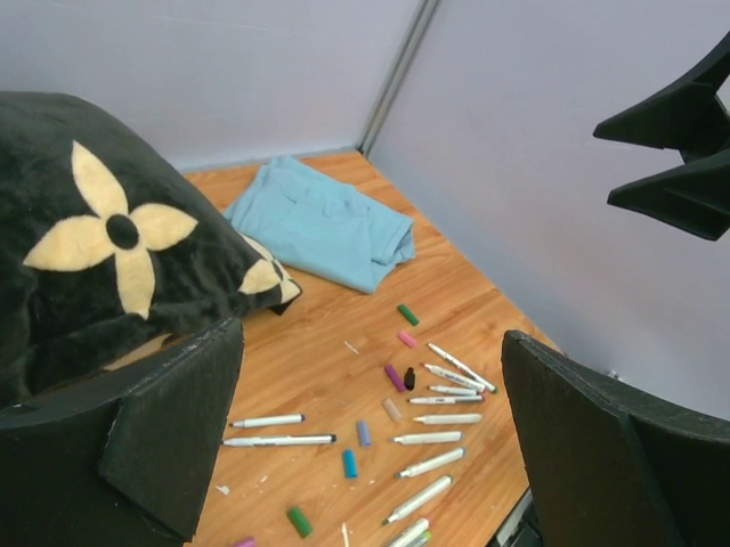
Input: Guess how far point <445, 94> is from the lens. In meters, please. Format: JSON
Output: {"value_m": 0.908}
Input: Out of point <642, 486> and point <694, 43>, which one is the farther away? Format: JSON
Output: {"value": "point <694, 43>"}
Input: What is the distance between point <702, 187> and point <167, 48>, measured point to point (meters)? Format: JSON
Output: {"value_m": 0.640}
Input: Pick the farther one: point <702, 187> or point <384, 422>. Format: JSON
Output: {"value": "point <384, 422>"}
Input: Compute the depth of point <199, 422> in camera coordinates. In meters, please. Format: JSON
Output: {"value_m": 0.113}
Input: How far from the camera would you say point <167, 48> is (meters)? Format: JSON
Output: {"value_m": 0.602}
